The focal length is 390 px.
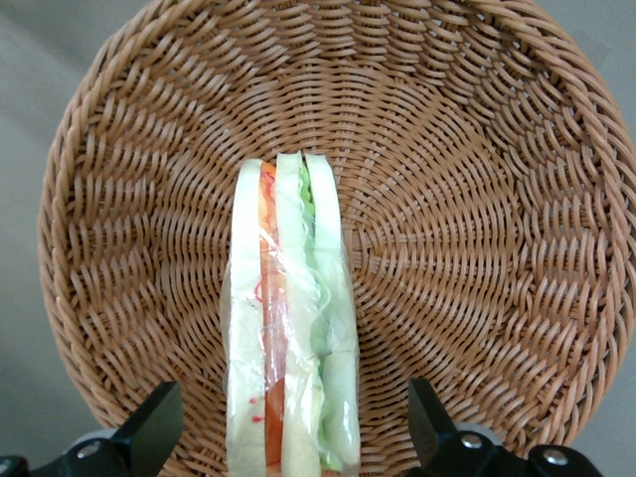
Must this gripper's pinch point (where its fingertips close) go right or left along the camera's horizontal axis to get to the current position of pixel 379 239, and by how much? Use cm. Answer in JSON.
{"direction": "right", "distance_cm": 4.6}

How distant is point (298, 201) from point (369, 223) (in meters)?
0.06

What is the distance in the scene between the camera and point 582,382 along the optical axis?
0.606 feet

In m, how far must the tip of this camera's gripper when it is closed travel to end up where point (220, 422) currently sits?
0.10

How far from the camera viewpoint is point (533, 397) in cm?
20.1

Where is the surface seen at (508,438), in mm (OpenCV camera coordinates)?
(98, 101, 199)

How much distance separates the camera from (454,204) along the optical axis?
8.75 inches

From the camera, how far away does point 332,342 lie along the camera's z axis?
147 millimetres

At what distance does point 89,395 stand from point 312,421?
0.14 metres

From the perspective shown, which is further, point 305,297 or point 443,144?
point 443,144

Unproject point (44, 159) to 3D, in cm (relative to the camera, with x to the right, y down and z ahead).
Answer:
(-17.7, -5.4, 24.5)

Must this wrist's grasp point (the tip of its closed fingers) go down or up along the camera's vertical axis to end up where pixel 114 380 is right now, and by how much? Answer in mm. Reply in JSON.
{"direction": "down", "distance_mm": 20}

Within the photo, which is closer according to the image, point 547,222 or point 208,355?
point 547,222

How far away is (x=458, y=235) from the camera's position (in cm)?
22.5

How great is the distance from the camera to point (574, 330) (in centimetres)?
19.5

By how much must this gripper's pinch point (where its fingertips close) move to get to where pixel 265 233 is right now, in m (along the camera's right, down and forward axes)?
(-0.013, -0.057, 0.010)

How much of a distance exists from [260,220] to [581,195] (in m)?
0.16

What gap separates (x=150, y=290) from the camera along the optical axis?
23.5 centimetres

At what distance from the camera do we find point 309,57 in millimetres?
220

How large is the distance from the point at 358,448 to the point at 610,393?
20.6 cm

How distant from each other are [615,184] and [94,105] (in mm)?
247

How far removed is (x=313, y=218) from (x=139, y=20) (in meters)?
0.12

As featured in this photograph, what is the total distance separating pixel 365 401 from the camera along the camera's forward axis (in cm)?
23.6

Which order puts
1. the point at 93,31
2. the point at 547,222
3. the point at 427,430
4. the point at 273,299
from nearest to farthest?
1. the point at 427,430
2. the point at 273,299
3. the point at 547,222
4. the point at 93,31

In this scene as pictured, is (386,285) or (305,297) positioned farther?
(386,285)

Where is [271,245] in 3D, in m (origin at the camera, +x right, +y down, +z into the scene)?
(-0.022, 0.001, 0.169)

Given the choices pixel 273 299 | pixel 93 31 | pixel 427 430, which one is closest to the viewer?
pixel 427 430
